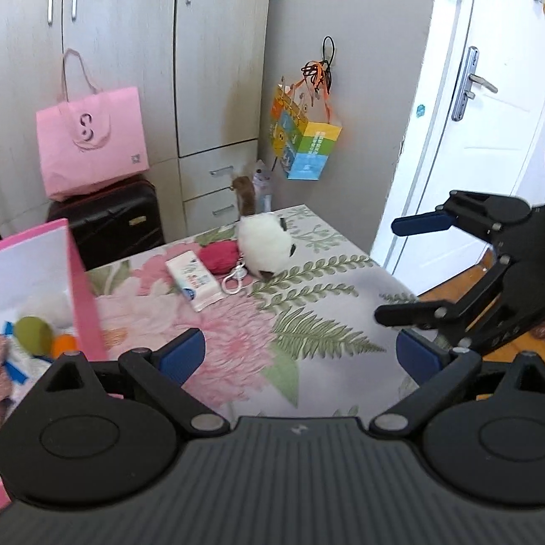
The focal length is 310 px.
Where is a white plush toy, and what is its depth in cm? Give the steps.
Location: (264, 241)
Edge pixels: (255, 215), (276, 273)
Size in pixels = sqrt((276 - 255)**2 + (273 - 215)**2) = 62 px
Physical size ~ 7.9 cm
Distance = focal length * physical size / size in pixels = 310 * 7.9 / 62 = 39.5 cm
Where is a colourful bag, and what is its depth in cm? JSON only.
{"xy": [302, 141], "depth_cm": 79.8}
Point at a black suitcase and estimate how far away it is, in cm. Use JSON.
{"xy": [115, 222], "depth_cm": 75.0}
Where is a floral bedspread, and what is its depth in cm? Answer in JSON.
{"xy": [297, 345], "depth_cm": 34.8}
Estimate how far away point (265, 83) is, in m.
1.056
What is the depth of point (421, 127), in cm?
67.6
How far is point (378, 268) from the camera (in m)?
0.470
